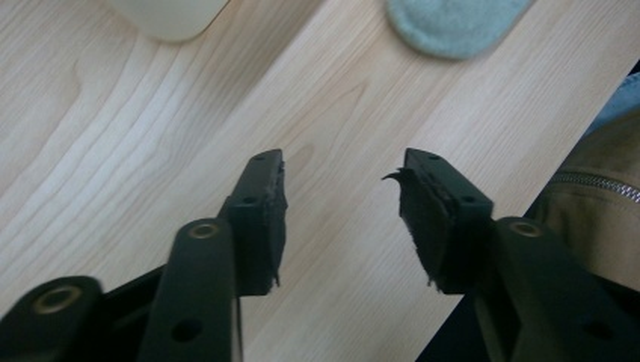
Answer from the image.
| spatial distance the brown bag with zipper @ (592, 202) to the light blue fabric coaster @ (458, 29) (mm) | 146 |
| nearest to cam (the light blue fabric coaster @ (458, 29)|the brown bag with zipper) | light blue fabric coaster |
